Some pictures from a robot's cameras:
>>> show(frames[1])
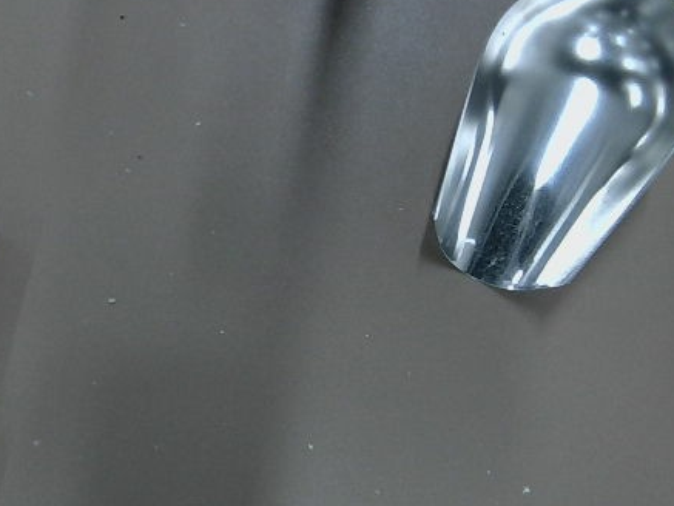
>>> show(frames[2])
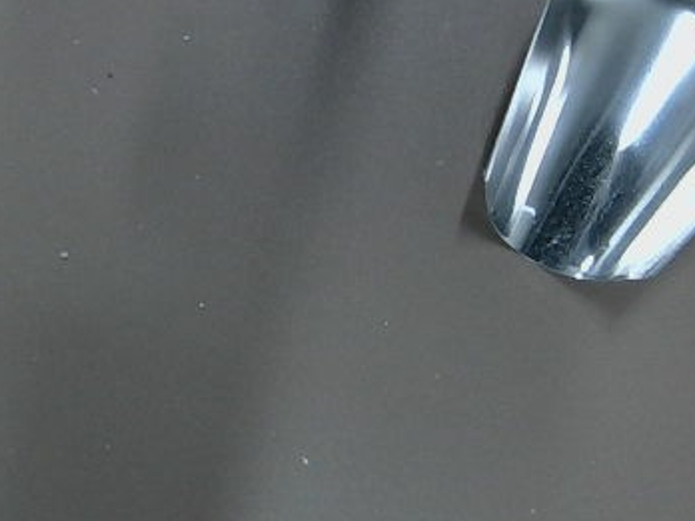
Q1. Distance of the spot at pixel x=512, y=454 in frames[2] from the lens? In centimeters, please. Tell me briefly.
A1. Somewhere near 35.7 cm.

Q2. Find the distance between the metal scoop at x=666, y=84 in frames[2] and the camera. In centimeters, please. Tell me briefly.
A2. Depth: 33.7 cm.

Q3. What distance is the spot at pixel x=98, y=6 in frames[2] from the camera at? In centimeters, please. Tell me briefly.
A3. About 34.8 cm.

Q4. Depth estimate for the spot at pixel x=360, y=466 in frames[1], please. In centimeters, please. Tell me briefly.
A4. The depth is 33.9 cm.

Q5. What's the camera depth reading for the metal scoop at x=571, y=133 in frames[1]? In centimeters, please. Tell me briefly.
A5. Close to 33.1 cm.

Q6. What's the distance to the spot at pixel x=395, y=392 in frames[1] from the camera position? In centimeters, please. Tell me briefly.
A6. Approximately 34.3 cm.

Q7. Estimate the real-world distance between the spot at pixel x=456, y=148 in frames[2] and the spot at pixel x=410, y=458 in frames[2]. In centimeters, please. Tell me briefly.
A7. Somewhere around 11.7 cm.

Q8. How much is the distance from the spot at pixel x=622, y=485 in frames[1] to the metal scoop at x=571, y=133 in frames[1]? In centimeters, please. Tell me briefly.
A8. Looks like 16.7 cm.

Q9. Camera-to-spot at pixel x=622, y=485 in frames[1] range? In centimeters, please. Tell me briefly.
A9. Estimated at 34.3 cm.

